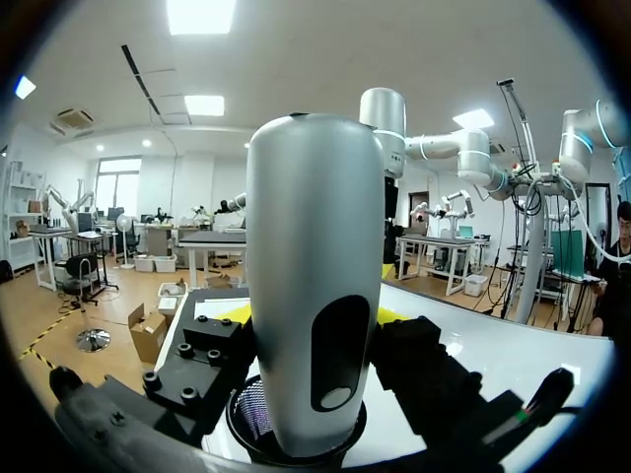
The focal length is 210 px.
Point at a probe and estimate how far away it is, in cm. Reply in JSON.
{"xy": [311, 246], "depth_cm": 6.8}
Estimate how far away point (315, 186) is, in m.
0.07
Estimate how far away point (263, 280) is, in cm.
7.3
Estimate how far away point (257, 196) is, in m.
0.07
